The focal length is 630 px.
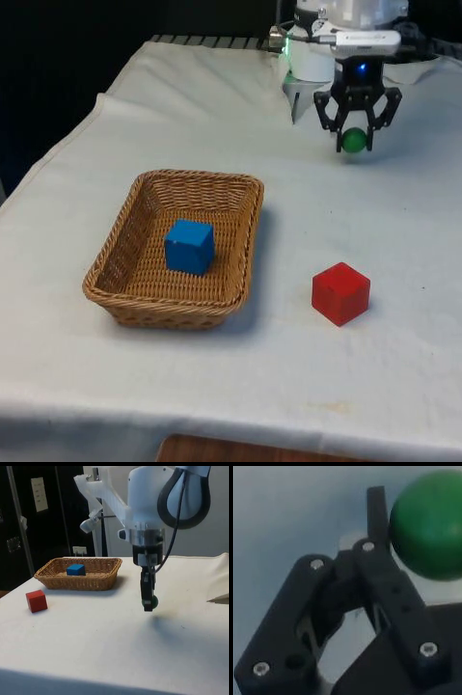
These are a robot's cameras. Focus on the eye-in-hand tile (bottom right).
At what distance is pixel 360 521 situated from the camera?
307mm

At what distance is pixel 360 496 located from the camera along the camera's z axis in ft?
0.981

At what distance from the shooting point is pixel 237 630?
360 mm

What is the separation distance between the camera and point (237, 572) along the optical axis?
1.092 feet

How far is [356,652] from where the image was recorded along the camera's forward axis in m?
0.365

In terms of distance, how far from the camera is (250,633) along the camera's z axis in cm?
36.1

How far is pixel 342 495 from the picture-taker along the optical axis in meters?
0.299

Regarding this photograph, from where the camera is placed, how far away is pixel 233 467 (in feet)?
0.962

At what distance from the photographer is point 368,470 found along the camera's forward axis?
0.952ft
